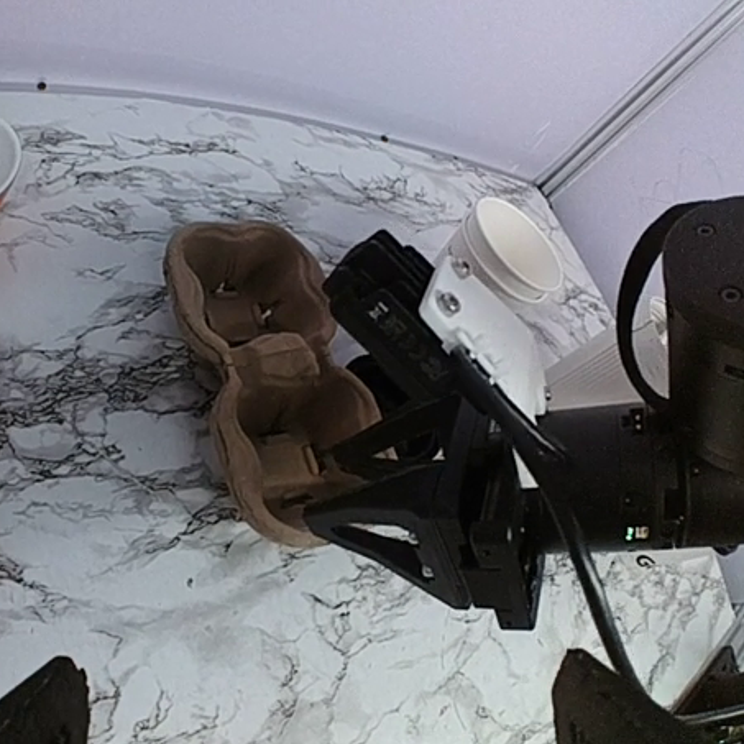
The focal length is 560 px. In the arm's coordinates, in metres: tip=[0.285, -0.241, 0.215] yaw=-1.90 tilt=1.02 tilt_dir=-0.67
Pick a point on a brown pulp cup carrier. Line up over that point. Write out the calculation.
Brown pulp cup carrier: at (250, 306)
Where the gripper would land: (132, 679)
Error right in the image ≈ 0.052 m
Error up in the image ≈ 0.244 m
Image right, in the arm's axes = (cos(yaw), sin(yaw)) = (cos(-1.90), sin(-1.90)) = (-0.323, -0.946)
Image up, in the arm's axes = (-sin(yaw), cos(yaw)) = (0.946, -0.323)
Move = error right × image right + error up × image up = 0.052 × (-0.323, -0.946) + 0.244 × (0.946, -0.323) = (0.214, -0.128) m
Target = tip + move = (0.285, -0.241) + (0.214, -0.128) = (0.499, -0.369) m
Length of the move = √(0.214² + (-0.128)²) = 0.249 m
Lined up to begin with (within 0.02 m)? 0.249 ≥ 0.02, so no
